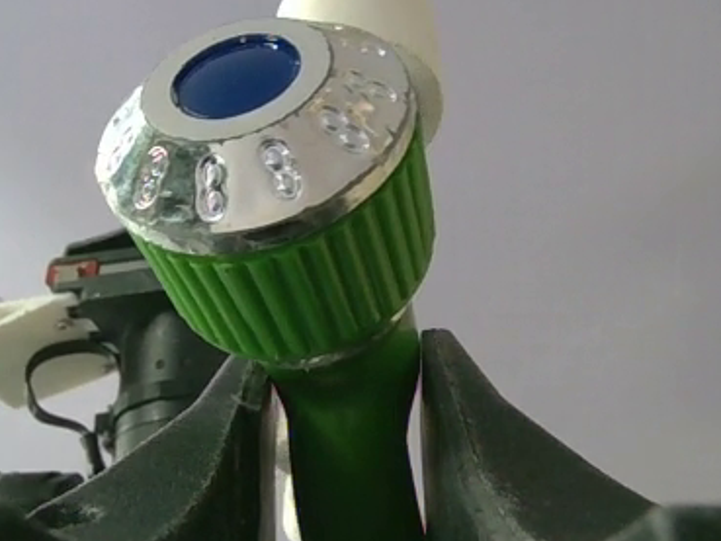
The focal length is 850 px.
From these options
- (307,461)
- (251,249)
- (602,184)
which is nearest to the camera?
(251,249)

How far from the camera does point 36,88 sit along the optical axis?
0.69 meters

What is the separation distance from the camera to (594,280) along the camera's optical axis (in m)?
0.66

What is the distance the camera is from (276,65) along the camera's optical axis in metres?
0.11

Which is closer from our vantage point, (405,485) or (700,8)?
(405,485)

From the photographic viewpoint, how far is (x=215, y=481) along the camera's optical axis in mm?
84

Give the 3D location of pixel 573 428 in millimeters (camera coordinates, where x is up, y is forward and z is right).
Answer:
(-117, 628, 158)

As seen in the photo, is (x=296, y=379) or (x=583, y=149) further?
(x=583, y=149)

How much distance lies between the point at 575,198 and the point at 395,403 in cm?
58.6

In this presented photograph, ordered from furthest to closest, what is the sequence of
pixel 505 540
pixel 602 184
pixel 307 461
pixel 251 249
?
pixel 602 184
pixel 307 461
pixel 251 249
pixel 505 540

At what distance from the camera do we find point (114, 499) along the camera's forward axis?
0.08 metres

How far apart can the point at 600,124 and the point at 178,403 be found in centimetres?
51.5

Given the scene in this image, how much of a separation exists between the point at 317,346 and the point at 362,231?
17 mm

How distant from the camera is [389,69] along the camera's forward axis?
107 mm

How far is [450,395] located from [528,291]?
55.6 centimetres

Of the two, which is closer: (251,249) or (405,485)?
(251,249)

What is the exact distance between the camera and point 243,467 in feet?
0.30

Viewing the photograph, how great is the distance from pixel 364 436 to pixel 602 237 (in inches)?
23.01

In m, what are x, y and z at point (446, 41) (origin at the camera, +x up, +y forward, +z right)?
(0.193, 0.714, 0.073)

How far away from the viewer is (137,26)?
712mm

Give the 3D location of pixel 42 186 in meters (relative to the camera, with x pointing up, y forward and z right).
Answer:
(0.066, 0.670, -0.251)

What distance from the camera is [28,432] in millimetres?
600
